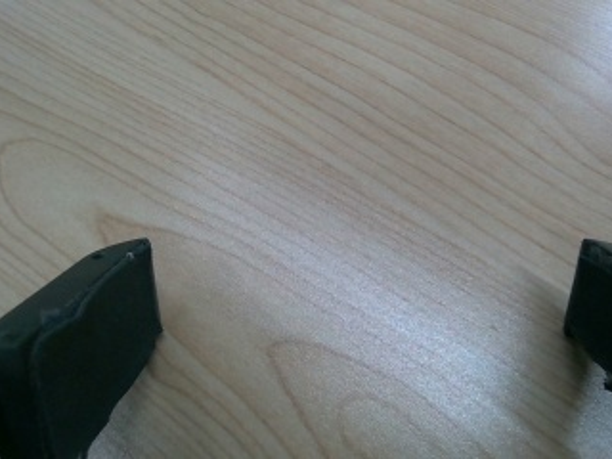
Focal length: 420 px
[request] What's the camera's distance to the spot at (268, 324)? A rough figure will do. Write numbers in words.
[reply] ten centimetres
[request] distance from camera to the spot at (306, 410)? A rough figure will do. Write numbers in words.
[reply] nine centimetres
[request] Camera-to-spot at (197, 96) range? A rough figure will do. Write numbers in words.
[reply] thirteen centimetres
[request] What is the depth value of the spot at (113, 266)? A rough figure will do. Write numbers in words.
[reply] seven centimetres
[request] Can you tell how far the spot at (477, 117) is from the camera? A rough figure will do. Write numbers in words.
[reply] twelve centimetres
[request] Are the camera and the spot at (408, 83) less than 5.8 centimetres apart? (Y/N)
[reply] N
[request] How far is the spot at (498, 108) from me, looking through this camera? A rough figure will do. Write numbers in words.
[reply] twelve centimetres
